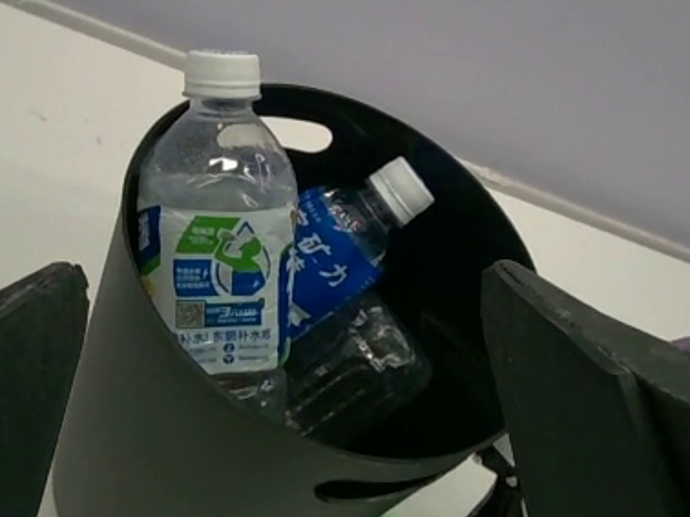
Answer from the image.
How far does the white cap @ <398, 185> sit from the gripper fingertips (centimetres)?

22

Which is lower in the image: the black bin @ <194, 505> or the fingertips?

the black bin @ <194, 505>

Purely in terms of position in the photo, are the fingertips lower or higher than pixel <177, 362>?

higher

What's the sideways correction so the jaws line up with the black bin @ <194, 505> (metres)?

0.04 left

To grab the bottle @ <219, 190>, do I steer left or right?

left

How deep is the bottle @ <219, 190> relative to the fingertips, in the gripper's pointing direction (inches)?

4

